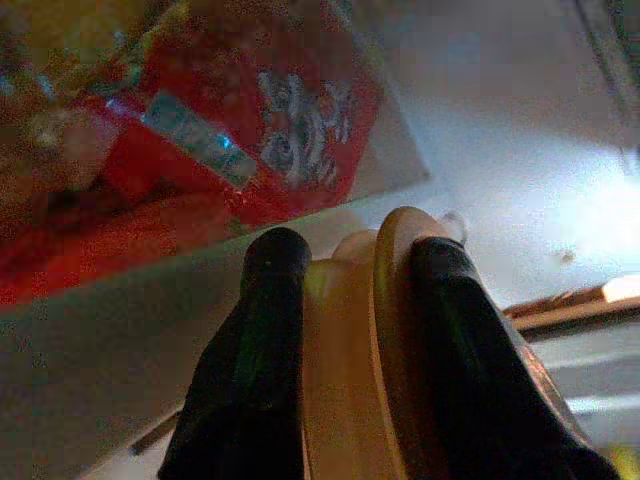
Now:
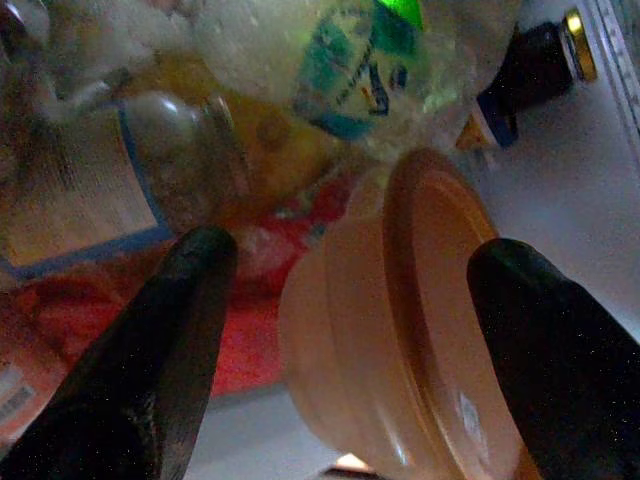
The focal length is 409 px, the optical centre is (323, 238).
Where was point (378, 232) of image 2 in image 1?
moved
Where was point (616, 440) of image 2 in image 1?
on the gripper
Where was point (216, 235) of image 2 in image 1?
on the gripper
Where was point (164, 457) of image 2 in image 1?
on the gripper
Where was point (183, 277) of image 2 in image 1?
on the gripper
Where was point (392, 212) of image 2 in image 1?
moved
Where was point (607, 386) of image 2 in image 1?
on the gripper
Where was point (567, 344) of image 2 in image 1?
on the gripper
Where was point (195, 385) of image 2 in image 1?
on the gripper
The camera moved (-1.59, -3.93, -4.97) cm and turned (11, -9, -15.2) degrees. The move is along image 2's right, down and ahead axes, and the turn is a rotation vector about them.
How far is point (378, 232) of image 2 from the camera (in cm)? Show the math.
Same point in image 1: it moved, so can't triangulate
Estimated depth ≈ 11.4 cm
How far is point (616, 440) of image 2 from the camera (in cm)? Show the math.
Same point in image 1: it moves with the camera, so can't triangulate
Estimated depth ≈ 5.5 cm
